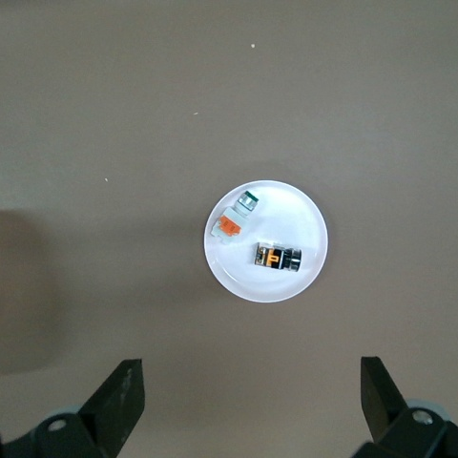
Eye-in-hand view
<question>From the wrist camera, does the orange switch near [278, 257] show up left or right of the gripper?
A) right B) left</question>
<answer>A)</answer>
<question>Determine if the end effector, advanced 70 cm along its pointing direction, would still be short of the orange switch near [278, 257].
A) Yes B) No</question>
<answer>B)</answer>
